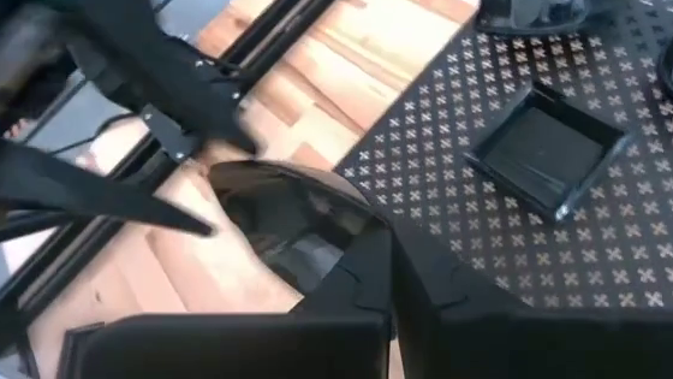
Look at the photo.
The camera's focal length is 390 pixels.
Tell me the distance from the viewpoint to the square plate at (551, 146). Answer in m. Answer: Roughly 0.218m
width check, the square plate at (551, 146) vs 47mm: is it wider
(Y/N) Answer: Y
